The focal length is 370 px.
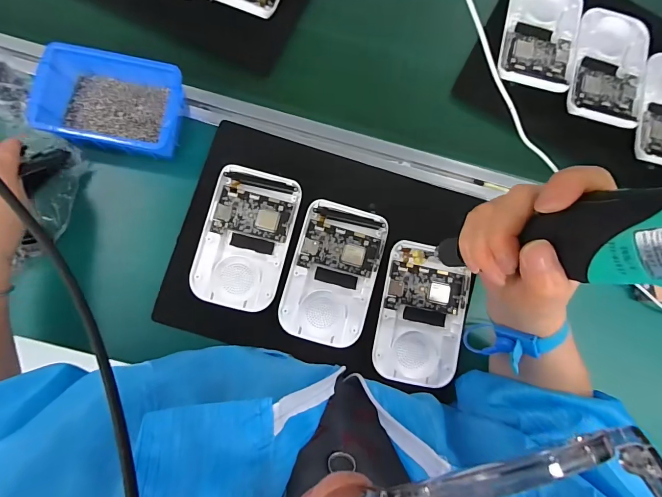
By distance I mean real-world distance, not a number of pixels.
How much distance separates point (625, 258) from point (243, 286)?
0.339m

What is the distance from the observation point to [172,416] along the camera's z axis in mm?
221

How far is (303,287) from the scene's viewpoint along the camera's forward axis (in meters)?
0.417

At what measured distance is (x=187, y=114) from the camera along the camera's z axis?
452 mm

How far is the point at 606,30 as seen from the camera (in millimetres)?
496

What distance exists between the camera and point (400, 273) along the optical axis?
1.409ft

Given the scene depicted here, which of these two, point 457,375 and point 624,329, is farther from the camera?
point 624,329

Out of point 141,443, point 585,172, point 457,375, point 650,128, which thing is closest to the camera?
point 585,172

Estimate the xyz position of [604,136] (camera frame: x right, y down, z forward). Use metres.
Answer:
(0.350, -0.142, 0.477)

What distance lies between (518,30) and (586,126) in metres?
0.157

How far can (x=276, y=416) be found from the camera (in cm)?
22.8

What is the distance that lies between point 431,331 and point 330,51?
1.315 feet

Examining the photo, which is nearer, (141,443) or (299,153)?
(141,443)

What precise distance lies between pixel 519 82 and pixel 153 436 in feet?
1.761

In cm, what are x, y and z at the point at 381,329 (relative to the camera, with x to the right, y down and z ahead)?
(5.8, 9.3, 41.6)

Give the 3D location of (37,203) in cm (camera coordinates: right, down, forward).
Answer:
(-33.1, -5.0, 41.5)

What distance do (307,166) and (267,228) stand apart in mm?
167

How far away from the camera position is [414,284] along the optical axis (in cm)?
43.0

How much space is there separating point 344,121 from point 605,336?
569mm

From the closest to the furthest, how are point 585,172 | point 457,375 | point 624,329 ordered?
point 585,172
point 457,375
point 624,329

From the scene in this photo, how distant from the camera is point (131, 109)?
43.7 cm

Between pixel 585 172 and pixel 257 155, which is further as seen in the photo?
pixel 257 155

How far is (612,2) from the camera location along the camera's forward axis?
24.17 inches
